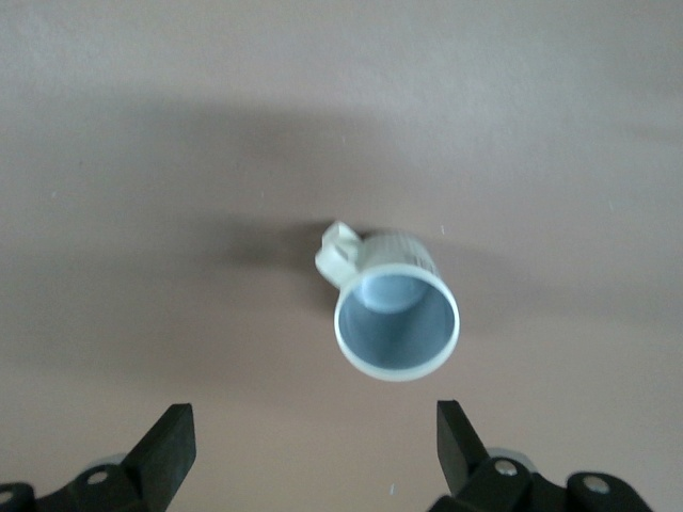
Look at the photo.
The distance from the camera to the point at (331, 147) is 33.1 centimetres.
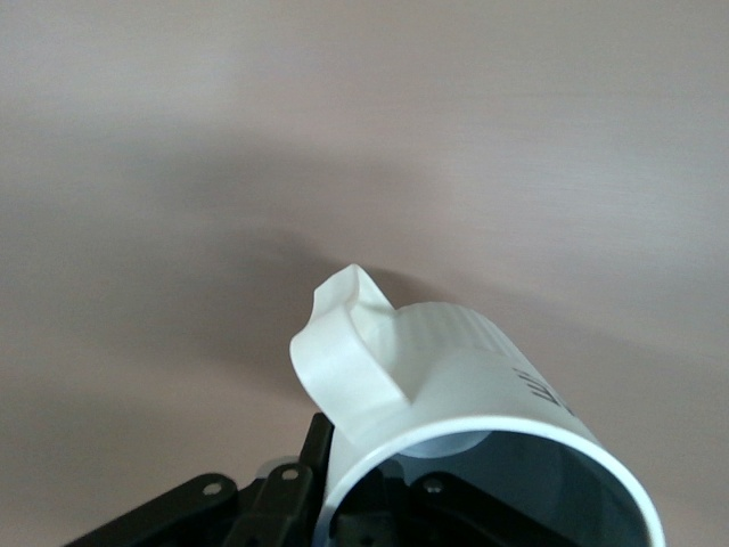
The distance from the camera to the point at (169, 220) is 25.9 centimetres.
